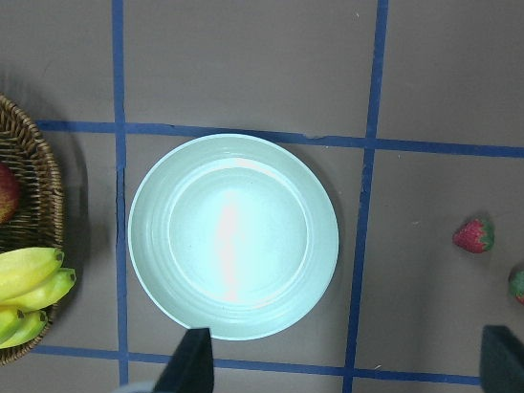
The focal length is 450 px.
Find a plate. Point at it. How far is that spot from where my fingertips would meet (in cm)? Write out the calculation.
Where the fingertips would meet: at (345, 336), depth ~ 15.9 cm
Plate: at (232, 225), depth ~ 43.6 cm
Forward = object depth - fingertip depth = 43.6 - 15.9 = 27.7 cm
Right of the fingertips ~ -9.0 cm
Down from the fingertips ~ -4.1 cm
Straight-line distance = sqrt(forward**2 + right**2 + down**2) = sqrt(27.7**2 + (-9.0)**2 + (-4.1)**2) = 29.4 cm
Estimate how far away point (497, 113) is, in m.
0.42
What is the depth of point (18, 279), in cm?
36.0
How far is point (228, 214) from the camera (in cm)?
43.4
